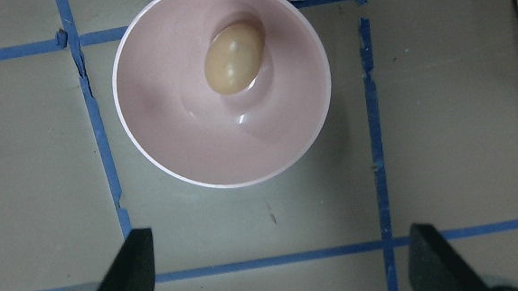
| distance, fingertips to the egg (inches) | 5.9 |
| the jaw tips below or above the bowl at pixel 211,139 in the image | below |
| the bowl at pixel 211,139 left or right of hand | left |
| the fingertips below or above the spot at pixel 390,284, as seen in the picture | above |
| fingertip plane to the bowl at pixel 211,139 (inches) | 6.2 |
